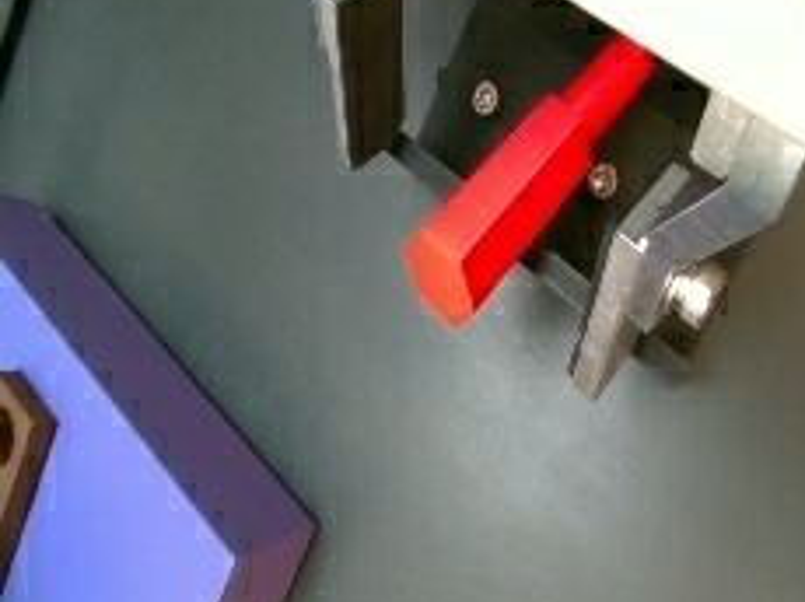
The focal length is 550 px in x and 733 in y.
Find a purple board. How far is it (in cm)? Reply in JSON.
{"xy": [155, 561], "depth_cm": 20.6}
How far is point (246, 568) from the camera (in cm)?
20.0
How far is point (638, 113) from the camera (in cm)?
18.9
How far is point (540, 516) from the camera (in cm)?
20.5
